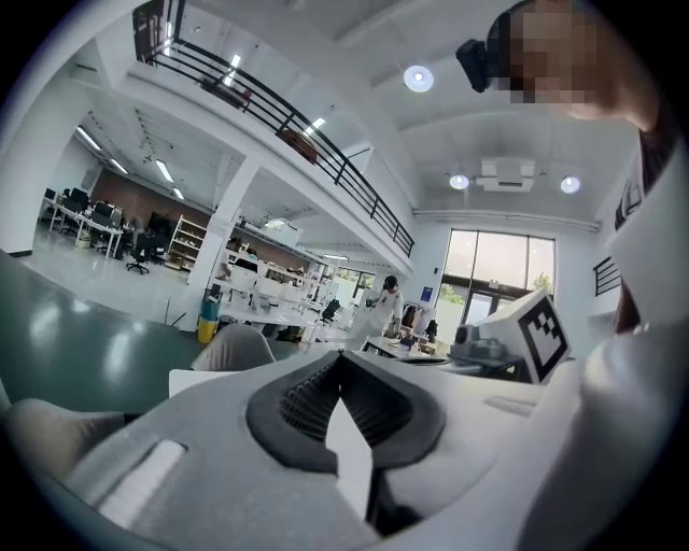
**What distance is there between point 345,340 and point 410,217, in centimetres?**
472.8 cm.

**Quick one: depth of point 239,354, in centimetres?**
77.5 cm.

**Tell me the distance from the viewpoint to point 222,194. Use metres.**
3.479 m.

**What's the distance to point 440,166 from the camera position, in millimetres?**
4157 mm.

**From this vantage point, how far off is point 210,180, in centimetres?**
296.0 cm.

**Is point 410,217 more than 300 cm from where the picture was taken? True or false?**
True.

